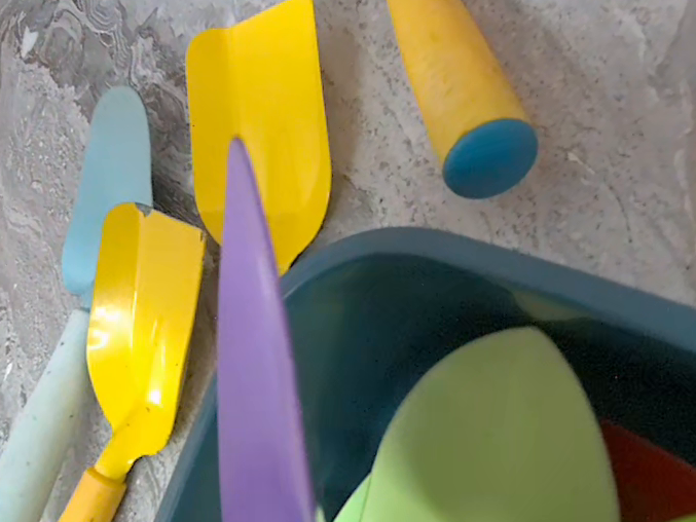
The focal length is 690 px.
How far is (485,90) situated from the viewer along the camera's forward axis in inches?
7.04

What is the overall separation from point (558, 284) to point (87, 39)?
346 mm

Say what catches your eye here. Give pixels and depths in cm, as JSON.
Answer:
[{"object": "pale blue shovel", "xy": [103, 175], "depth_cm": 31.5}]

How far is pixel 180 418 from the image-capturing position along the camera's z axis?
0.873 feet

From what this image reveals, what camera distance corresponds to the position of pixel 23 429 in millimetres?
286

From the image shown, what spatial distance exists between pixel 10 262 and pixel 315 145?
0.235m

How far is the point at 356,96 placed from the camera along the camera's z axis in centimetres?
25.1

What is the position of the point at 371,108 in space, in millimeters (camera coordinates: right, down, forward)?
(8, -49, 245)

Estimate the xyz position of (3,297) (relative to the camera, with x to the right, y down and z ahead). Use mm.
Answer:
(-192, 20, 380)

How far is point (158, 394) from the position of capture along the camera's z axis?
0.262m

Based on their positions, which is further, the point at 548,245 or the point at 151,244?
the point at 151,244

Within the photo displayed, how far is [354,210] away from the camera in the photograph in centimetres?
23.9

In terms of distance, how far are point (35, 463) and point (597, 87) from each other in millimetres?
250

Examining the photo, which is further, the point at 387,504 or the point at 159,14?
the point at 159,14

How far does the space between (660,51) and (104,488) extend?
0.782ft

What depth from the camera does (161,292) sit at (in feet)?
0.861

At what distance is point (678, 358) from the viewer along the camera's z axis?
110 millimetres
